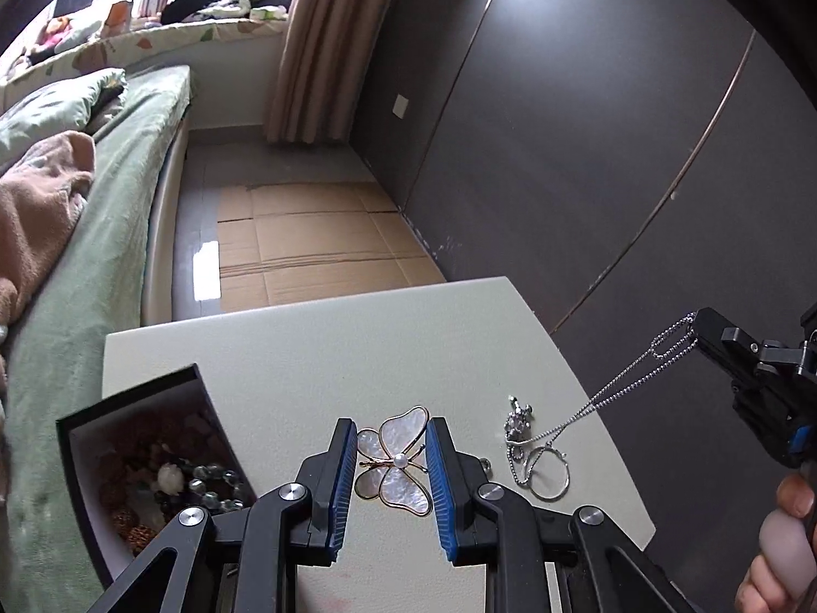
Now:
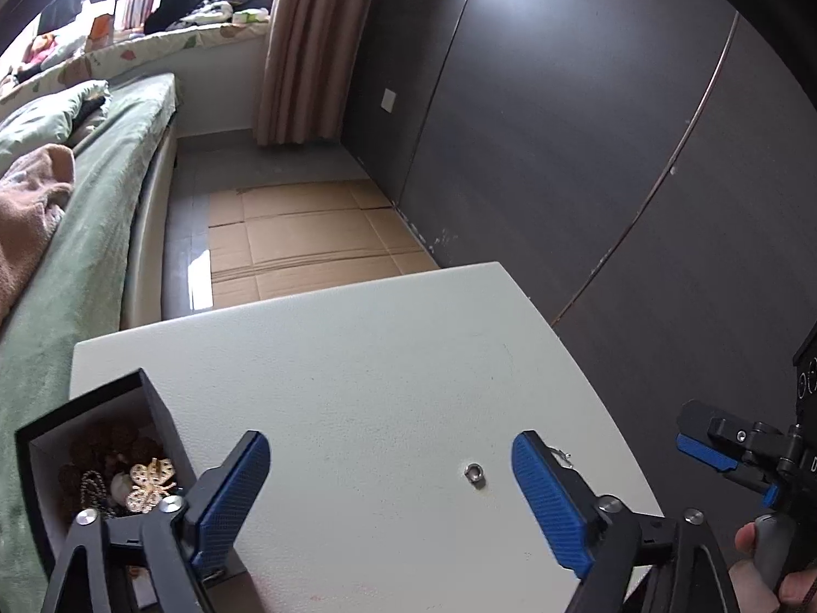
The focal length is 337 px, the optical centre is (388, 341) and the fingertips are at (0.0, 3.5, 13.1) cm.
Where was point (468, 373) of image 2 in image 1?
[478, 377]
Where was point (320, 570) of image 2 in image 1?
[350, 550]
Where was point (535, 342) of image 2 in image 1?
[537, 351]
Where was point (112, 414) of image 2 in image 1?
[160, 405]
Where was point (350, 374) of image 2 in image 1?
[374, 375]
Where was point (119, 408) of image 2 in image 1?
[168, 399]
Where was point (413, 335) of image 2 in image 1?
[429, 341]
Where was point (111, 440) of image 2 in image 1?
[159, 430]
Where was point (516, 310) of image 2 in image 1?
[521, 322]
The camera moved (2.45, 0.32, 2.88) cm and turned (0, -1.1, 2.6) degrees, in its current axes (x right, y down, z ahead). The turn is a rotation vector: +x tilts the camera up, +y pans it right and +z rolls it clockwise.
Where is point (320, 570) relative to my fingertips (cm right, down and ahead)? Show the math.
In image 1: (350, 550)
Lens distortion: too large to triangulate
Depth ≈ 16.0 cm
Right of the camera ≈ -3.9 cm
Down from the camera ≈ 13.3 cm
From the fingertips = (right, down, depth) - fingertips = (-3.9, 13.3, 16.0) - (0.0, 3.5, 13.1) = (-3.9, 9.8, 2.9) cm
Would closing now pinch that exact spot? no
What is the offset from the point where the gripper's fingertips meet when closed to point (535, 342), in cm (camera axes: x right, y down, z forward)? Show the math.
In image 1: (537, 351)
Lens distortion: too large to triangulate
Depth ≈ 30.7 cm
Right of the camera ≈ 14.3 cm
Down from the camera ≈ 0.1 cm
From the fingertips = (right, down, depth) - fingertips = (14.3, 0.1, 30.7) - (0.0, 3.5, 13.1) = (14.3, -3.4, 17.6) cm
Would closing now pinch that exact spot? no
